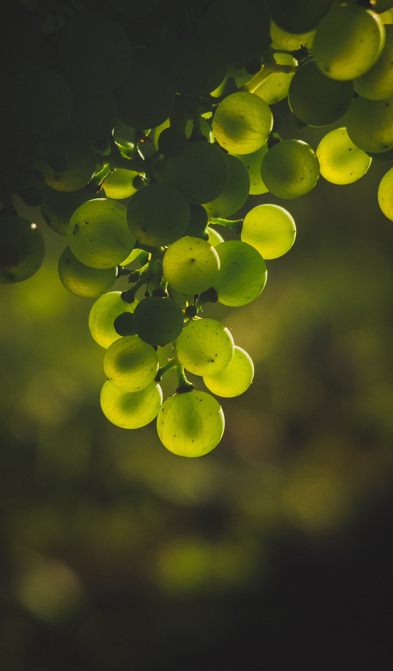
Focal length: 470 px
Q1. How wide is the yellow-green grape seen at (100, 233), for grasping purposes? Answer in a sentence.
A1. Measured across, the yellow-green grape seen at (100, 233) comes to 1.5 cm.

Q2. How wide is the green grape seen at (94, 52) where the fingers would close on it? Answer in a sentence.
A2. The width of the green grape seen at (94, 52) is 1.4 cm.

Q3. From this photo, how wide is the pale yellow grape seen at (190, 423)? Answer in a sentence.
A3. Measured across, the pale yellow grape seen at (190, 423) comes to 1.6 cm.

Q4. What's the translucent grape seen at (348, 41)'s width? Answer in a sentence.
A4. A gripper closing on the translucent grape seen at (348, 41) needs an opening of about 1.4 cm.

